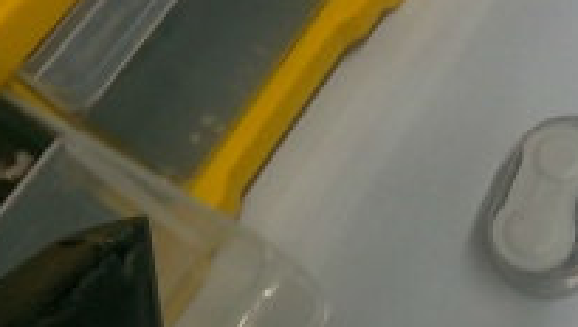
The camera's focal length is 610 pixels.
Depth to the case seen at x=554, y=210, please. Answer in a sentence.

The case seen at x=554, y=210 lies at roughly 19.3 cm from the camera.

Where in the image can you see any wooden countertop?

I don't see the wooden countertop anywhere in the frame.

